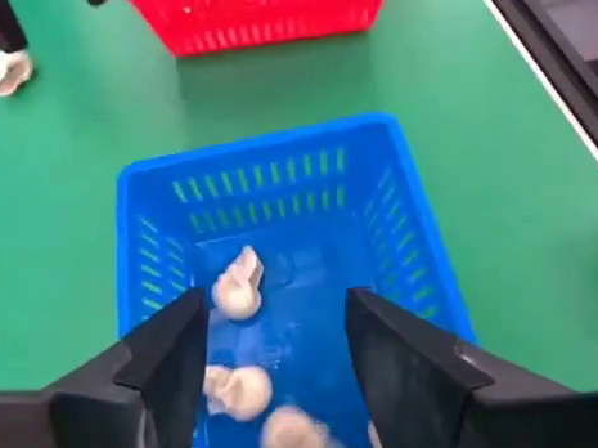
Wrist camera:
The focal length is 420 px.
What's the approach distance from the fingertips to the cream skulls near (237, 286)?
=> 6.4 cm
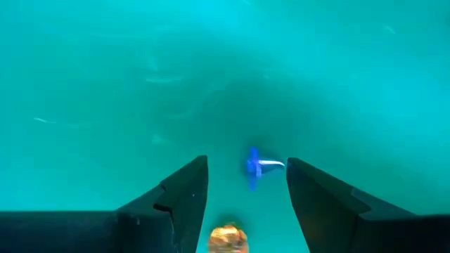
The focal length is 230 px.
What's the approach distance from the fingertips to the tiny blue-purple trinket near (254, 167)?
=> 1.7 cm
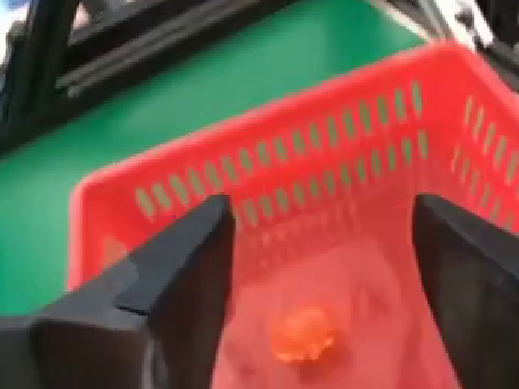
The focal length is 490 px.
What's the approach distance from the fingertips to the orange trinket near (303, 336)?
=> 3.3 cm
